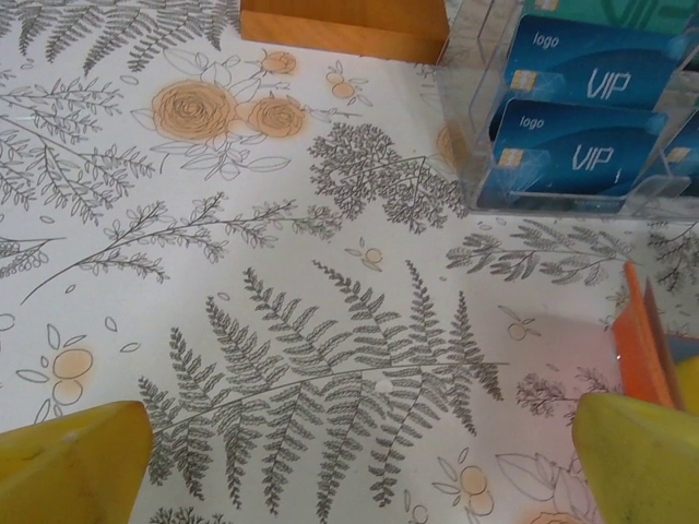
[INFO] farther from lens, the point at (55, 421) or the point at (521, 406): the point at (521, 406)
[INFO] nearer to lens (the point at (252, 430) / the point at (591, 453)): the point at (591, 453)
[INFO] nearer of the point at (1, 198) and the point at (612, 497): the point at (612, 497)
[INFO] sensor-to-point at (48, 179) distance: 182 mm
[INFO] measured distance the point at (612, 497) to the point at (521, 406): 100 mm
